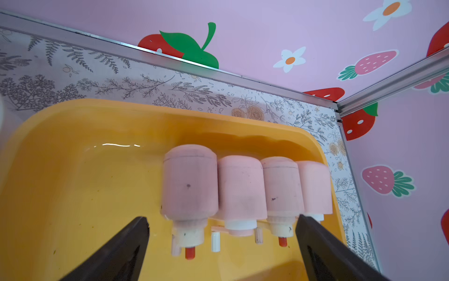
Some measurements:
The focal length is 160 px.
Prompt: what's the side-to-side gap from the fingers to the crank at (215,241)
Use cm.
Response: 0.8 cm left

Prompt: How far forward, along the gripper's axis, is the crank at (215,241) from the tips of the jaws?
1. 3.1 cm
2. 6.1 cm
3. 11.9 cm
4. 1.6 cm
Response: 2

